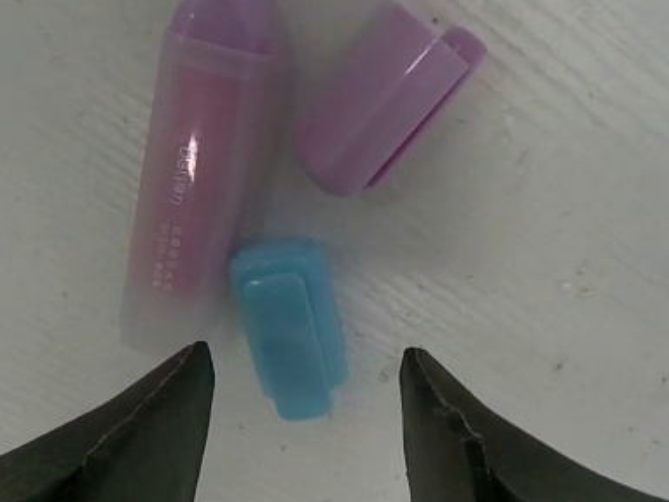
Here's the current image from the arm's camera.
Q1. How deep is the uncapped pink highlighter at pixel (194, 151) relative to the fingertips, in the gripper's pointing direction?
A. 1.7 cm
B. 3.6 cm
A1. B

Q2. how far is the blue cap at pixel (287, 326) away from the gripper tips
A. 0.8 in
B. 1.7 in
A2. A

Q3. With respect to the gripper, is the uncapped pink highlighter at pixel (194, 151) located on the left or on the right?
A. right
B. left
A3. B

